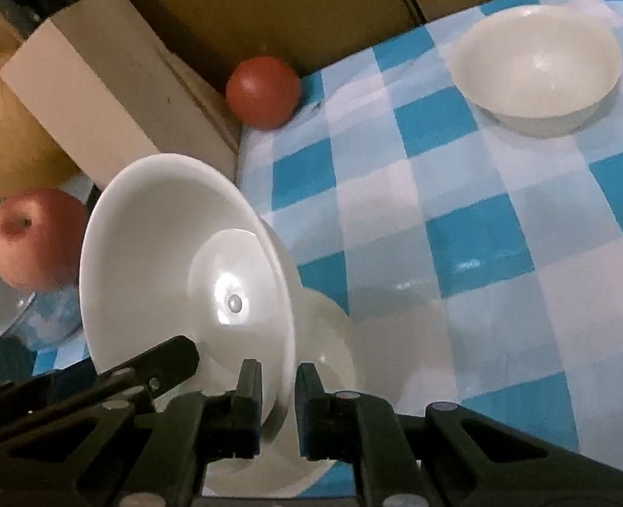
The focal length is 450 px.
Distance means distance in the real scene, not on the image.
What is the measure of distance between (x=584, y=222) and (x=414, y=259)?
10.3cm

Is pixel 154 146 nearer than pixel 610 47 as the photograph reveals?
No

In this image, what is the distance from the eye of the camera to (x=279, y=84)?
0.367 m

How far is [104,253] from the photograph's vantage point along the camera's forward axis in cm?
16.4

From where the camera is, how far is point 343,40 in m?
0.394

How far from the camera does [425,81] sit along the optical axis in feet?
1.090

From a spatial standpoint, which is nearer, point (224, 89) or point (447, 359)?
point (447, 359)

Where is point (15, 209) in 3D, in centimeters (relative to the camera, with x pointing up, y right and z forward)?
(3.4, -20.9, 27.0)

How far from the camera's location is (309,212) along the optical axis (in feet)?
1.062

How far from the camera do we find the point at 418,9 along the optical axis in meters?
0.364

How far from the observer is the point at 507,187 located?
0.251 meters

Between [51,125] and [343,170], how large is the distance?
0.225m

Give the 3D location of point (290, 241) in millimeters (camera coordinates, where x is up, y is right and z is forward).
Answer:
(9, -15, 319)

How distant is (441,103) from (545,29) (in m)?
0.100

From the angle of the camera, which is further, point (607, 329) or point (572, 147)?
point (572, 147)

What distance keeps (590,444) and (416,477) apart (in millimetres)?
156

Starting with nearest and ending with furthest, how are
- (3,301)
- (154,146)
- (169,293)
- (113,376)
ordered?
1. (113,376)
2. (169,293)
3. (154,146)
4. (3,301)

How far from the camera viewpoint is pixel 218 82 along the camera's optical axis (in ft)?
1.395

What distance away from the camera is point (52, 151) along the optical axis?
321mm

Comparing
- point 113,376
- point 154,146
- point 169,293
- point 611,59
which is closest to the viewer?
point 113,376

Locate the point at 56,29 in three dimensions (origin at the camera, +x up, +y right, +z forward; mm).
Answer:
(152, -165, 237)

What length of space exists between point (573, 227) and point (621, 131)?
0.080 metres

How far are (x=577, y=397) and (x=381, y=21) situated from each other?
0.349m
